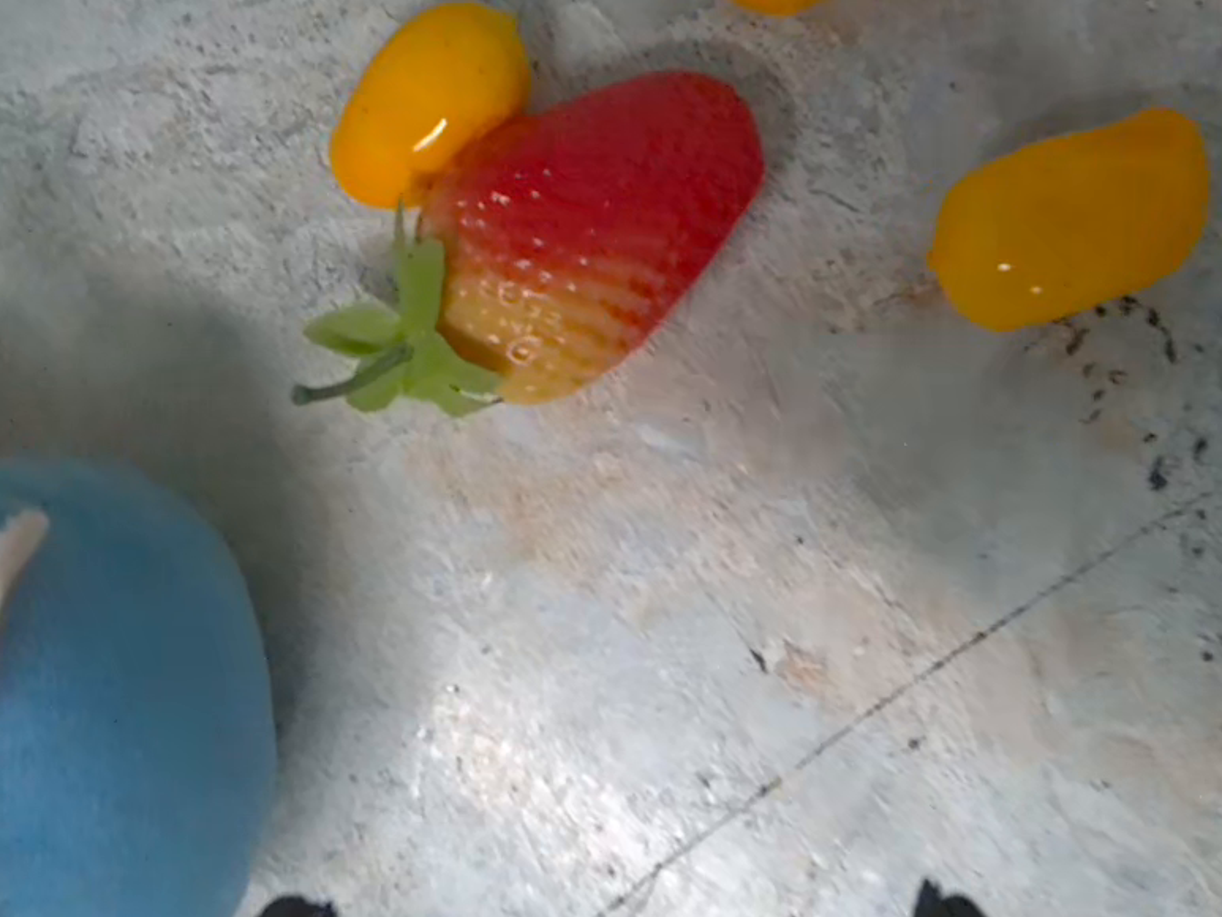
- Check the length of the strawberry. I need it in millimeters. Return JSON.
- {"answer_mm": 65}
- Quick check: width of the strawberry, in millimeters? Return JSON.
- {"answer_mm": 38}
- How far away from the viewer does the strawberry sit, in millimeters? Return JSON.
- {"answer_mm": 155}
